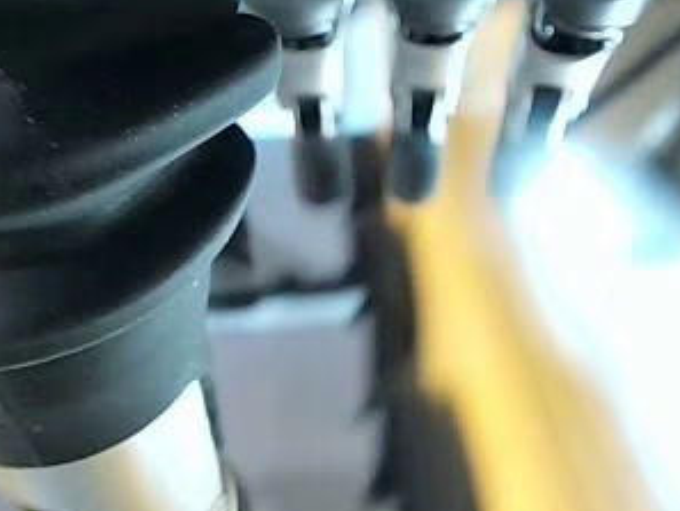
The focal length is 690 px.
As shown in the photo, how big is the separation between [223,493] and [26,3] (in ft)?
0.30

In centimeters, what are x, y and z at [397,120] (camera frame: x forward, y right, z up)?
(16.5, 1.4, 3.2)

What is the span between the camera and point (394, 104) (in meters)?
0.16

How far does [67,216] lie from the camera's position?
60 millimetres

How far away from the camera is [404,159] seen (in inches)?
6.76

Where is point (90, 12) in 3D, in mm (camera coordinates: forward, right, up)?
(50, -18, 18)

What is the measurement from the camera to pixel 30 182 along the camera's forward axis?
5.2 centimetres

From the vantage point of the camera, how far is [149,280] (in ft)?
0.22

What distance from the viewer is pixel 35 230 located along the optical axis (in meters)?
0.06

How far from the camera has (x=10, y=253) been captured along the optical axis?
6.2 cm

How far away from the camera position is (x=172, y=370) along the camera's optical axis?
8.5cm

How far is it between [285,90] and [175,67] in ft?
0.30

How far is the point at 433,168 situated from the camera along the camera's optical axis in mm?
173

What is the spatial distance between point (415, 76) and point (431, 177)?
0.096ft

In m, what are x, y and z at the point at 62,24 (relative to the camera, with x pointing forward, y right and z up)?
(0.050, -0.020, 0.017)
